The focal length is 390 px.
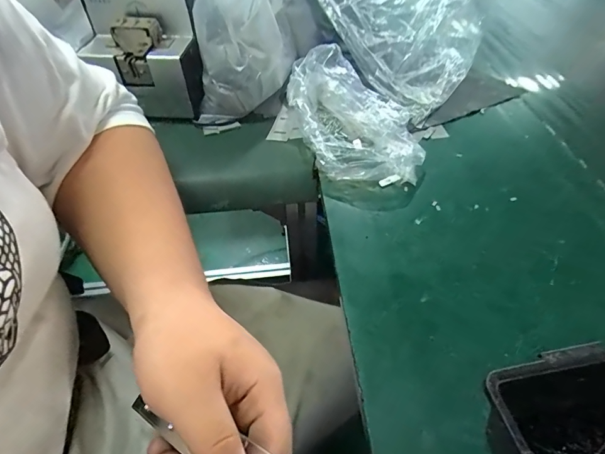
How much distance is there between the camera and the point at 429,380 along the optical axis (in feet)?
0.868

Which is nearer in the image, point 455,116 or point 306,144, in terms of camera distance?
point 306,144

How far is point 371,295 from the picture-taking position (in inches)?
12.15

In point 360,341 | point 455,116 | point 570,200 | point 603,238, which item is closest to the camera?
point 360,341

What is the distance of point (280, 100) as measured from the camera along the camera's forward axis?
50.1cm

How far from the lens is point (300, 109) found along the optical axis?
0.444 m

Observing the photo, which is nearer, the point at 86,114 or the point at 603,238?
the point at 86,114

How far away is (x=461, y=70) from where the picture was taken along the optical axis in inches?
21.57

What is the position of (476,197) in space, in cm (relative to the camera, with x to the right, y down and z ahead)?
(17.5, -3.0, 38.7)

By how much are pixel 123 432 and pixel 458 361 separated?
23.7 cm

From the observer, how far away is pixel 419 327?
0.293 meters

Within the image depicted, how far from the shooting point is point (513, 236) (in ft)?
1.153

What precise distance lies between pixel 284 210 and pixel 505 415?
0.327m

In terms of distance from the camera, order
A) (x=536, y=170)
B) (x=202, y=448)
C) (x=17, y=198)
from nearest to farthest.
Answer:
(x=202, y=448), (x=17, y=198), (x=536, y=170)

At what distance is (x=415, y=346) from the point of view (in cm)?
28.3

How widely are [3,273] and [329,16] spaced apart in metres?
0.488

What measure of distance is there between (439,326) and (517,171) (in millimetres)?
226

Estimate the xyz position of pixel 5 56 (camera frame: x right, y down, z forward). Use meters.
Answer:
(-0.181, -0.104, 0.235)

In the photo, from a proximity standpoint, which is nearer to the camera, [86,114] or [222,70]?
[86,114]

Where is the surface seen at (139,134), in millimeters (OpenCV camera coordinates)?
(-140, -79, 331)

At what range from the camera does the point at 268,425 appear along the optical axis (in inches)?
7.84

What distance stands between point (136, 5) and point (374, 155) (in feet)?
1.053

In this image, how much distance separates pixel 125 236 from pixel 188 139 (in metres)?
0.225
